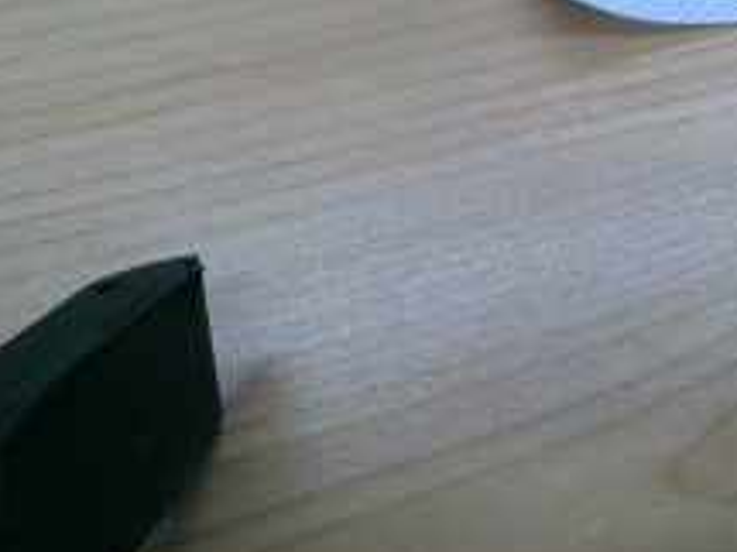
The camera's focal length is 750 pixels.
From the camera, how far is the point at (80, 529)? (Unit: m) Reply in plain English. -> It's roughly 0.070 metres from the lens.
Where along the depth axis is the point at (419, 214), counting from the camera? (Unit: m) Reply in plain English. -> Looks like 0.111 metres.
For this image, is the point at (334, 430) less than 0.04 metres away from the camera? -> no
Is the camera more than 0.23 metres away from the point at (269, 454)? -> no
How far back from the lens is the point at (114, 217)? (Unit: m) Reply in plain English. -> Somewhere near 0.119 metres.
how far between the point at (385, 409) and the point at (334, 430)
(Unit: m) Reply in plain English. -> About 0.007 metres, straight-line.
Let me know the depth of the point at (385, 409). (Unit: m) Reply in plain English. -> The camera is 0.100 metres from the point at (385, 409).
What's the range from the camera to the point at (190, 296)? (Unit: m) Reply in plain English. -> About 0.085 metres from the camera.
